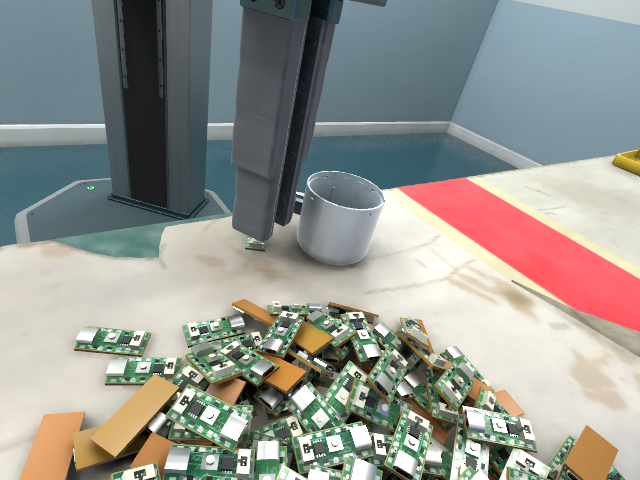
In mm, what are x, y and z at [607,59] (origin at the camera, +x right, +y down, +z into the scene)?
(1923, -1207, 2543)

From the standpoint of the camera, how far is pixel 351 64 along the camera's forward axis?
257.9cm

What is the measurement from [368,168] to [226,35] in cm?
111.0

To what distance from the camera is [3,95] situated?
1650mm

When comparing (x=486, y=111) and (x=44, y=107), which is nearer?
(x=44, y=107)

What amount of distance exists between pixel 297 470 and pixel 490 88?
365.4 cm

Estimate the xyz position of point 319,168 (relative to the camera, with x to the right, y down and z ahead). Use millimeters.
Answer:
(-3, -430, 2286)

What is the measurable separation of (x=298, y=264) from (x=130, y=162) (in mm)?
972

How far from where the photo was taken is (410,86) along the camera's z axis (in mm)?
3012

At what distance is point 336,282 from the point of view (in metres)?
0.249

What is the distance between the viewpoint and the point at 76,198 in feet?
3.586

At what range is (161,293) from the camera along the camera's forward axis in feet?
0.688

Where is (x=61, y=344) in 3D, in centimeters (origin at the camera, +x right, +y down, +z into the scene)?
(-11.7, 4.7, 17.2)

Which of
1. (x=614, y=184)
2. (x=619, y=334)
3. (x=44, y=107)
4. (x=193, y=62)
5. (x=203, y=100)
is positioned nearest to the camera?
(x=619, y=334)

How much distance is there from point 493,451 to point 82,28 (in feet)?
7.020

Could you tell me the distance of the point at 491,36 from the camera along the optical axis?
3124 mm

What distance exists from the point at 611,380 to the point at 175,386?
0.245 m

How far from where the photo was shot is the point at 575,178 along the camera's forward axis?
55.9cm

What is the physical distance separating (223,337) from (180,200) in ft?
3.204

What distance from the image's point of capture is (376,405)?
0.165m

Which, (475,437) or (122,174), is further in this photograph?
(122,174)

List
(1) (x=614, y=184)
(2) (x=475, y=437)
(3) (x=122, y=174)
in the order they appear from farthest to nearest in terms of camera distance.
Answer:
1. (3) (x=122, y=174)
2. (1) (x=614, y=184)
3. (2) (x=475, y=437)

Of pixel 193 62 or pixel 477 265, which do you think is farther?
pixel 193 62
